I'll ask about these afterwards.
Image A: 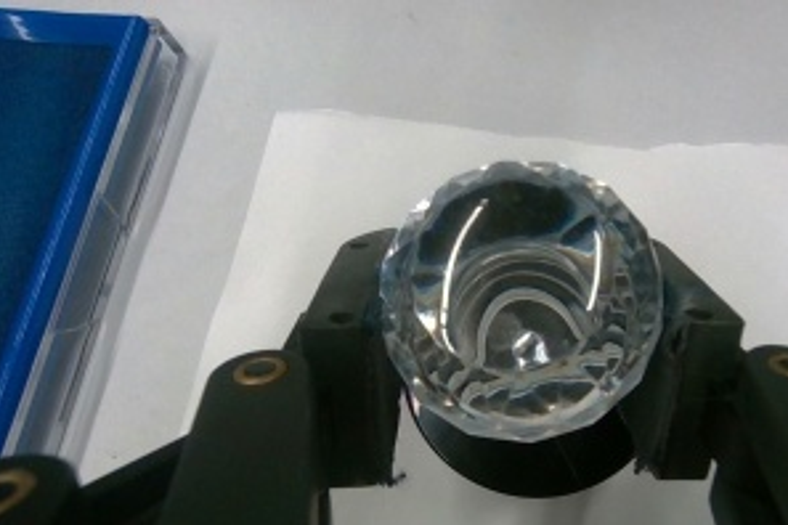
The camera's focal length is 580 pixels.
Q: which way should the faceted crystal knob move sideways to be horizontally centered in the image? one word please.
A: left
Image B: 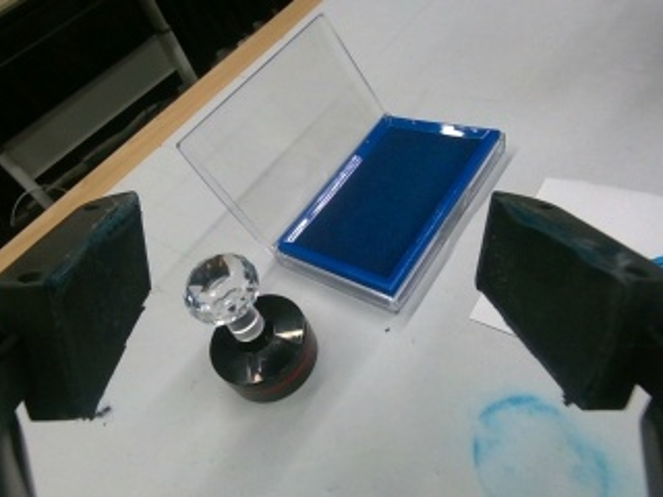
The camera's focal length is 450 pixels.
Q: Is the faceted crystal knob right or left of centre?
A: left
